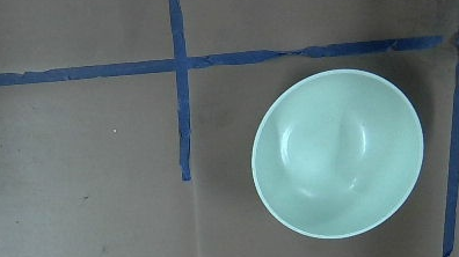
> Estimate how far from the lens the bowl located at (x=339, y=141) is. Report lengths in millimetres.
Approximately 462 millimetres.
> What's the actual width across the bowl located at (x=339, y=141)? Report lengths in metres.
Approximately 0.131 metres.
